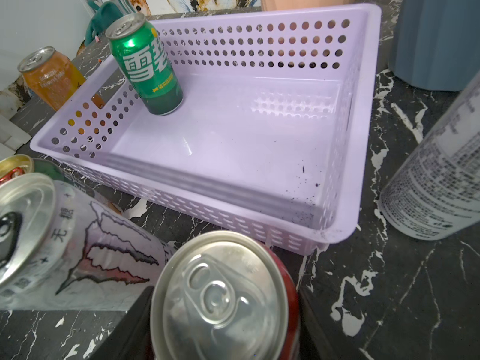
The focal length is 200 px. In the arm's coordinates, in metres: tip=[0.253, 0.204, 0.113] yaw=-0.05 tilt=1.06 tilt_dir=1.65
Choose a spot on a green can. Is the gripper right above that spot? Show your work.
Green can: pixel (137, 48)
Where the gripper would land: (228, 297)
Gap right in the picture ≈ -0.116 m
Gap up in the picture ≈ 0.257 m
Picture right, in the arm's axes = (cos(yaw), sin(yaw)) = (cos(-0.05), sin(-0.05)) = (0.999, -0.050)
Picture up, in the arm's axes = (-sin(yaw), cos(yaw)) = (0.050, 0.999)
Move = gap right × picture right + gap up × picture up = -0.116 × (0.999, -0.050) + 0.257 × (0.050, 0.999) = (-0.103, 0.263) m
New position = tip + move = (0.253, 0.204) + (-0.103, 0.263) = (0.150, 0.467) m
Distance to move = √((-0.103)² + 0.263²) = 0.282 m
Lined up (within 0.02 m)? 0.282 ≥ 0.02, so no
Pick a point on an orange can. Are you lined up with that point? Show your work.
Orange can: pixel (53, 78)
Where the gripper would land: (228, 297)
Gap right in the picture ≈ -0.246 m
Gap up in the picture ≈ 0.249 m
Picture right, in the arm's axes = (cos(yaw), sin(yaw)) = (cos(-0.05), sin(-0.05)) = (0.999, -0.050)
Picture up, in the arm's axes = (-sin(yaw), cos(yaw)) = (0.050, 0.999)
Move = gap right × picture right + gap up × picture up = -0.246 × (0.999, -0.050) + 0.249 × (0.050, 0.999) = (-0.233, 0.261) m
New position = tip + move = (0.253, 0.204) + (-0.233, 0.261) = (0.020, 0.465) m
Distance to move = √((-0.233)² + 0.261²) = 0.350 m
Lined up (within 0.02 m)? 0.350 ≥ 0.02, so no
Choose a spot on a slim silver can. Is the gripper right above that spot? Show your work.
Slim silver can: pixel (43, 250)
Where the gripper would land: (228, 297)
Gap right in the picture ≈ -0.070 m
Gap up in the picture ≈ 0.014 m
Picture right, in the arm's axes = (cos(yaw), sin(yaw)) = (cos(-0.05), sin(-0.05)) = (0.999, -0.050)
Picture up, in the arm's axes = (-sin(yaw), cos(yaw)) = (0.050, 0.999)
Move = gap right × picture right + gap up × picture up = -0.070 × (0.999, -0.050) + 0.014 × (0.050, 0.999) = (-0.069, 0.017) m
New position = tip + move = (0.253, 0.204) + (-0.069, 0.017) = (0.184, 0.221) m
Distance to move = √((-0.069)² + 0.017²) = 0.071 m
Lined up (within 0.02 m)? 0.071 ≥ 0.02, so no
